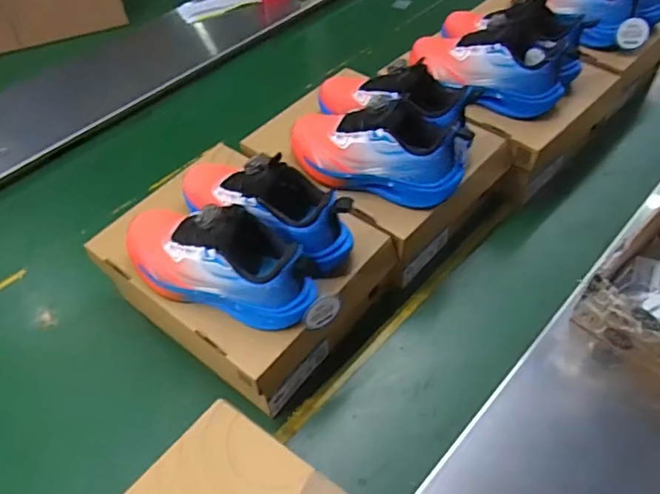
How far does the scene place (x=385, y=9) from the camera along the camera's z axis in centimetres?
126.5

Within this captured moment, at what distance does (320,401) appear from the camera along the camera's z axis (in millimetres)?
659

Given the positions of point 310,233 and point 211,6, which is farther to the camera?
point 211,6

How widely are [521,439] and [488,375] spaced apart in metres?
0.078

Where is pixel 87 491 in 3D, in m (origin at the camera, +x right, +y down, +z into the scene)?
(-0.279, 0.282, 0.625)

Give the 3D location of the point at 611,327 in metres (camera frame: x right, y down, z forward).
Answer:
(0.320, 0.091, 0.617)

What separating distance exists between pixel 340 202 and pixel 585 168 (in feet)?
1.833

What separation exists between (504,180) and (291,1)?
743 mm

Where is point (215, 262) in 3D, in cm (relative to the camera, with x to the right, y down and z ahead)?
(-11.5, 1.6, 54.5)

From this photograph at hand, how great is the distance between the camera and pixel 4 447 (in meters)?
0.628

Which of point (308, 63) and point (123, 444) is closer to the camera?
point (123, 444)

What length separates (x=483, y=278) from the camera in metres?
0.753

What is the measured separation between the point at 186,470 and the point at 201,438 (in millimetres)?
30

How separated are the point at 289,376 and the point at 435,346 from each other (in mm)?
192

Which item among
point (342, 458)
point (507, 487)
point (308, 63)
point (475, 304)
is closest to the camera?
point (507, 487)

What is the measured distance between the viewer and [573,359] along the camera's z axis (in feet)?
2.254

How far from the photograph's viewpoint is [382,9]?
1268mm

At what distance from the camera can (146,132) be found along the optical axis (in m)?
1.040

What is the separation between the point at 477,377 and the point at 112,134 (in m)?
0.775

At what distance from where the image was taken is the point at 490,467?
1.883 feet

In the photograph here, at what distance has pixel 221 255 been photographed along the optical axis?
1.780ft

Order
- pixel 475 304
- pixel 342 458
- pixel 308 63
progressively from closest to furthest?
pixel 342 458 → pixel 475 304 → pixel 308 63

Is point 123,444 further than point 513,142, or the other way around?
point 513,142
